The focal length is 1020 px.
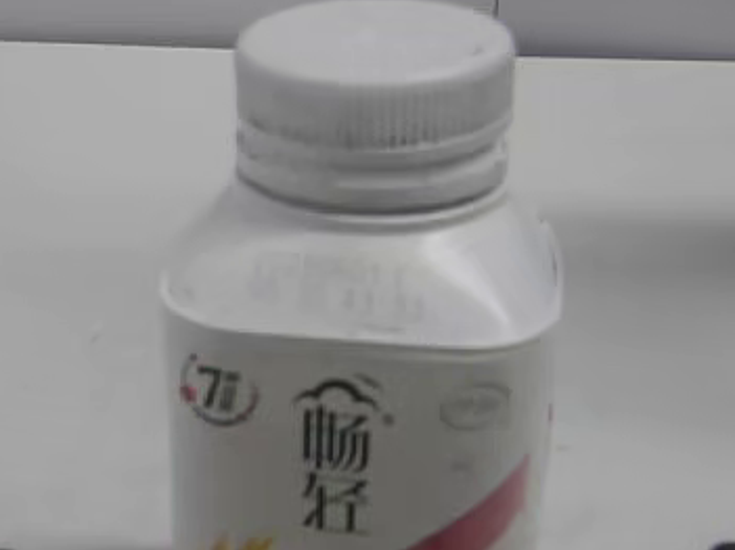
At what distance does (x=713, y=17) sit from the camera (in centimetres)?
73.8

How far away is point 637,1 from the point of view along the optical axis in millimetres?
732

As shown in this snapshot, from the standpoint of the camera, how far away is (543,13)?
0.734 m

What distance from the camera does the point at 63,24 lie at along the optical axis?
0.740 metres
